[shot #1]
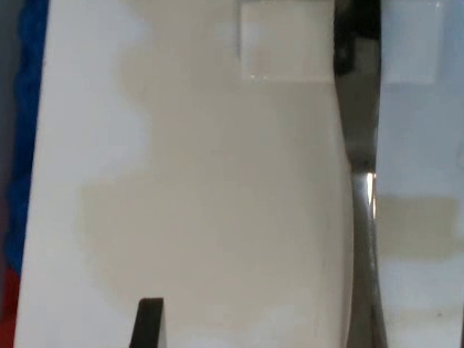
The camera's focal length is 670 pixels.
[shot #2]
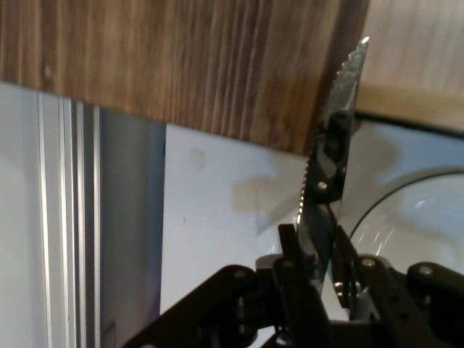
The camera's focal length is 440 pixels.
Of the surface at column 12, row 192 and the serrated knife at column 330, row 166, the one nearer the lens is the serrated knife at column 330, row 166.
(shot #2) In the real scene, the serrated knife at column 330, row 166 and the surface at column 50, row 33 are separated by 0.25 metres, point to point.
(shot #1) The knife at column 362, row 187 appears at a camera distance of 0.28 metres.
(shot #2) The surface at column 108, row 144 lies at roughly 0.58 metres from the camera.
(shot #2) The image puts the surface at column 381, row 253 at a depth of 0.38 metres.
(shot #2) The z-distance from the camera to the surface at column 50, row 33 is 0.32 metres.
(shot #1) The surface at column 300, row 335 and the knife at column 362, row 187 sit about 0.08 metres from each other.
